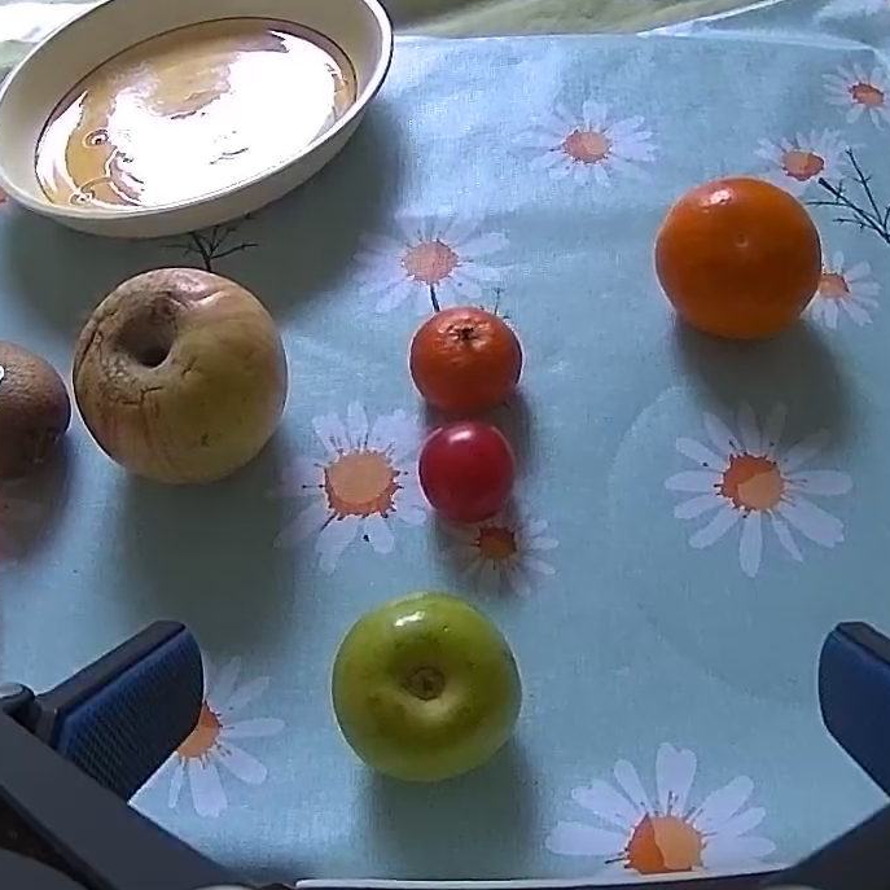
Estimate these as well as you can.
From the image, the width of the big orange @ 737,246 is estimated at 59 mm.
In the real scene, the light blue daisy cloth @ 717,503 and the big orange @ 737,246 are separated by 88 mm, point to point.
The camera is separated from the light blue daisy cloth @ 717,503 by 316 mm.
